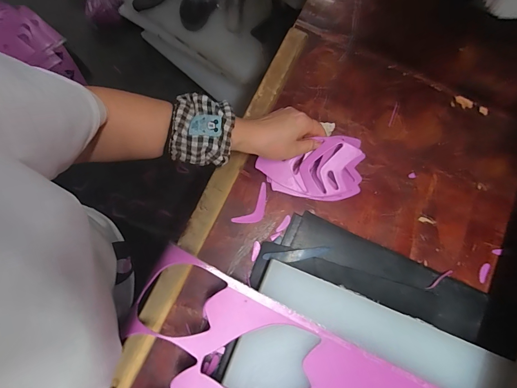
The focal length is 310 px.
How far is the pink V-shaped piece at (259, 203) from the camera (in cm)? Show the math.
Endpoints: (265, 183), (232, 222)
Physical span ~ 7.5 cm
Apparent span = sqrt((265 - 232)**2 + (222 - 183)**2) = 51 px
Distance from the camera = focal length * physical span / apparent span = 310 * 7.5 / 51 = 45.6 cm
